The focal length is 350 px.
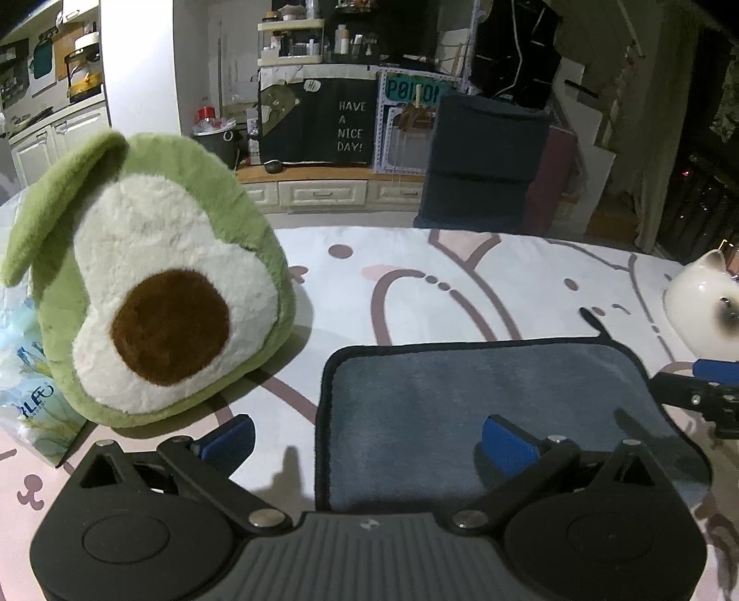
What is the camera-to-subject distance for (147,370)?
0.16 metres

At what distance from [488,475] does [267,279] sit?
0.565 ft

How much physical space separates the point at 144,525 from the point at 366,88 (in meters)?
1.83

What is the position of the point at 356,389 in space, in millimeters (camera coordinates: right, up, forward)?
(-7, -32, 216)

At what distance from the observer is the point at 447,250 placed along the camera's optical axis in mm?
349

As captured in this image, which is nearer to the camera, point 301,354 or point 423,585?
point 423,585

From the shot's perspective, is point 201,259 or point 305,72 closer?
point 201,259

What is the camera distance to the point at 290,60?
1239mm

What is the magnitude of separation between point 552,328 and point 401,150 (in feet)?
5.29

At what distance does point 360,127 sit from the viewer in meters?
1.54

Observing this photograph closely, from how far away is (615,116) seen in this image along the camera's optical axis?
137.3 cm

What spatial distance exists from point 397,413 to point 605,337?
23.0cm

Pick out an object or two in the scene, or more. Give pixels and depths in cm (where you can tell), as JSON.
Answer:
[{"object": "dark chair", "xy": [485, 162], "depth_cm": 86.9}, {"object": "green avocado plush", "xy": [157, 296], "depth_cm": 15.5}, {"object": "tissue pack", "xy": [28, 398]}, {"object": "grey towel", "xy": [485, 398], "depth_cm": 21.9}]

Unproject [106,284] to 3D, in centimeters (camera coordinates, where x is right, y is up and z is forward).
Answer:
(-13.5, 2.8, 13.9)

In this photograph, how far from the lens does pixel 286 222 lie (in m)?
1.73

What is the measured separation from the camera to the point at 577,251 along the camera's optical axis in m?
0.39

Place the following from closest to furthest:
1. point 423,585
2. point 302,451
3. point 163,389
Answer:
point 423,585, point 163,389, point 302,451

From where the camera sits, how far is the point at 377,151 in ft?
5.26
